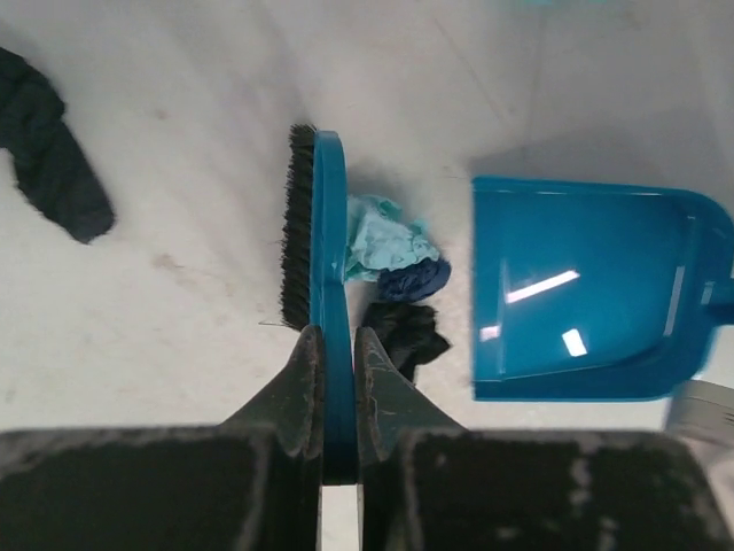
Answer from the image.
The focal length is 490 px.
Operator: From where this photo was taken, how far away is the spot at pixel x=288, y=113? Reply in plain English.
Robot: The spot at pixel x=288, y=113 sits about 8.6 inches away.
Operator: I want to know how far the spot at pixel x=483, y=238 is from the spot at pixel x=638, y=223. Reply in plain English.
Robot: Just about 3.1 inches.
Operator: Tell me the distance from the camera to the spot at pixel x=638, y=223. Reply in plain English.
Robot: 9.8 inches.
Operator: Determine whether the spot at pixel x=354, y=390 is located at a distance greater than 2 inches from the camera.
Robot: Yes.
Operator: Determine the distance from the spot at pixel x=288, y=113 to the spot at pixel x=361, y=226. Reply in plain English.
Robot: ~2.4 inches
